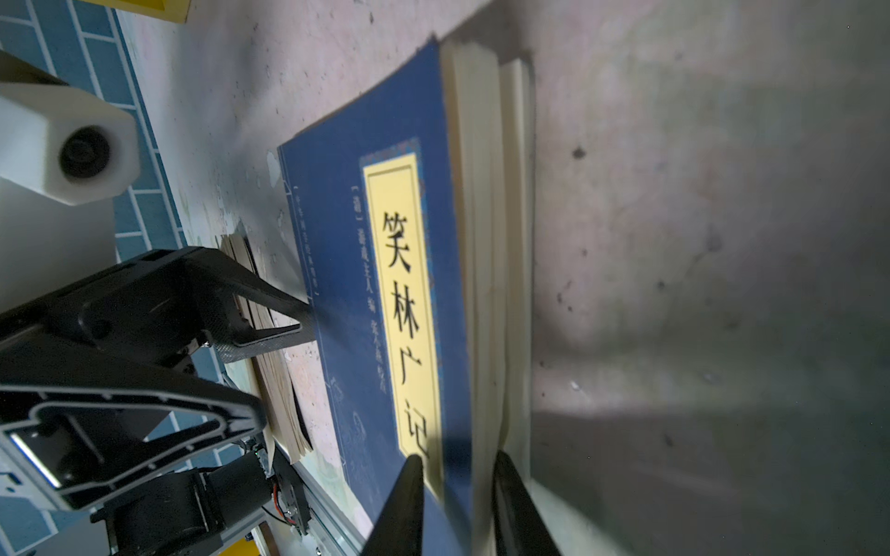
left or right the yellow title label at pixel <390, 178>: left
the blue cover at pixel <394, 120> left-right relation to gripper: left
the book at pixel <412, 218> from fingertips, gripper axes: 0.9 cm to the left; 6.7 cm up; 1.6 cm forward
